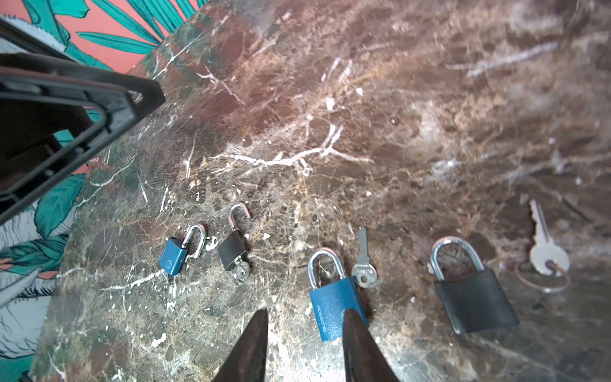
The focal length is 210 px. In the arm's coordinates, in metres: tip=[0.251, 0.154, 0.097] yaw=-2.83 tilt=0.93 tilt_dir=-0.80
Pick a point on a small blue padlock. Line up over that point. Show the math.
Small blue padlock: pixel (173, 256)
Going straight down, the gripper lands at: (358, 301)
Offset right in the picture ~ -0.233 m
Offset up in the picture ~ 0.043 m
Picture right, in the arm's axes = (cos(yaw), sin(yaw)) = (cos(-2.83), sin(-2.83)) = (-0.952, -0.307)
Picture up, in the arm's axes = (-sin(yaw), cos(yaw)) = (0.307, -0.952)
Move = offset right * picture right + offset up * picture up = -0.233 * (-0.952, -0.307) + 0.043 * (0.307, -0.952) = (0.235, 0.031) m
Goal = tip + move = (0.251, 0.154) + (0.235, 0.031) = (0.486, 0.185) m
Length of the move = sqrt(0.235**2 + 0.031**2) = 0.237 m
Lined up before moving (within 0.02 m)? 0.237 >= 0.02, so no
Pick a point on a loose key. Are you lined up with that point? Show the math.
Loose key: pixel (364, 267)
Going straight down, the gripper lands at: (358, 301)
Offset right in the picture ~ 0.007 m
Offset up in the picture ~ 0.023 m
Picture right, in the arm's axes = (cos(yaw), sin(yaw)) = (cos(-2.83), sin(-2.83)) = (-0.952, -0.307)
Picture up, in the arm's axes = (-sin(yaw), cos(yaw)) = (0.307, -0.952)
Move = offset right * picture right + offset up * picture up = 0.007 * (-0.952, -0.307) + 0.023 * (0.307, -0.952) = (0.000, -0.024) m
Goal = tip + move = (0.251, 0.154) + (0.000, -0.024) = (0.251, 0.130) m
Length of the move = sqrt(0.000**2 + (-0.024)**2) = 0.024 m
Lined up (within 0.02 m)? 0.024 >= 0.02, so no
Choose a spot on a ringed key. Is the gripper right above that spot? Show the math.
Ringed key: pixel (545, 254)
Going straight down, the gripper lands at: (358, 301)
Offset right in the picture ~ 0.109 m
Offset up in the picture ~ 0.027 m
Picture right, in the arm's axes = (cos(yaw), sin(yaw)) = (cos(-2.83), sin(-2.83)) = (-0.952, -0.307)
Picture up, in the arm's axes = (-sin(yaw), cos(yaw)) = (0.307, -0.952)
Move = offset right * picture right + offset up * picture up = 0.109 * (-0.952, -0.307) + 0.027 * (0.307, -0.952) = (-0.095, -0.059) m
Goal = tip + move = (0.251, 0.154) + (-0.095, -0.059) = (0.156, 0.095) m
Length of the move = sqrt((-0.095)**2 + (-0.059)**2) = 0.112 m
Lined up (within 0.02 m)? 0.112 >= 0.02, so no
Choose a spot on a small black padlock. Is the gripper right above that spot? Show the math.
Small black padlock: pixel (233, 253)
Going straight down, the gripper lands at: (358, 301)
Offset right in the picture ~ -0.125 m
Offset up in the picture ~ 0.040 m
Picture right, in the arm's axes = (cos(yaw), sin(yaw)) = (cos(-2.83), sin(-2.83)) = (-0.952, -0.307)
Picture up, in the arm's axes = (-sin(yaw), cos(yaw)) = (0.307, -0.952)
Move = offset right * picture right + offset up * picture up = -0.125 * (-0.952, -0.307) + 0.040 * (0.307, -0.952) = (0.131, 0.000) m
Goal = tip + move = (0.251, 0.154) + (0.131, 0.000) = (0.382, 0.154) m
Length of the move = sqrt(0.131**2 + 0.000**2) = 0.131 m
Lined up (within 0.02 m)? 0.131 >= 0.02, so no
